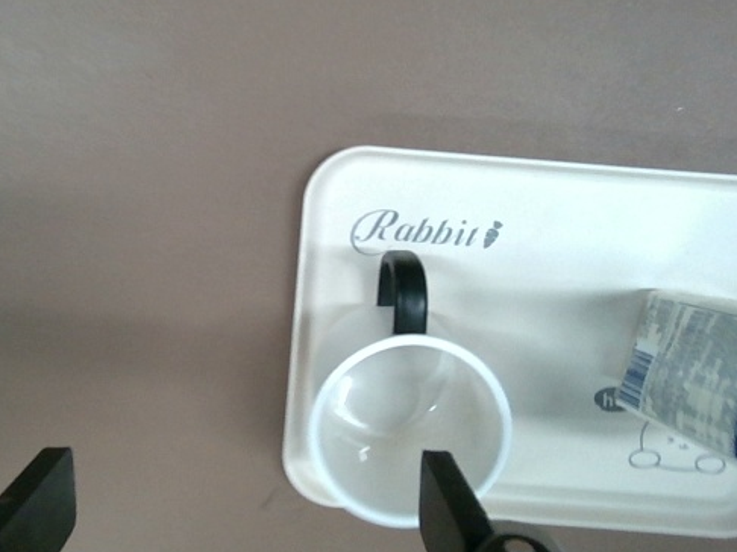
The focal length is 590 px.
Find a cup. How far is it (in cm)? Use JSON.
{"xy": [405, 393], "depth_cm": 35.7}
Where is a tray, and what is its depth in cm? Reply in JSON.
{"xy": [543, 254], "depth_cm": 34.3}
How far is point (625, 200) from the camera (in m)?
0.338
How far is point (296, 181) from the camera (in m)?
0.343
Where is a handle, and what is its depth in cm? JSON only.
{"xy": [402, 290], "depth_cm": 27.5}
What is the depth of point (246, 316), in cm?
35.7
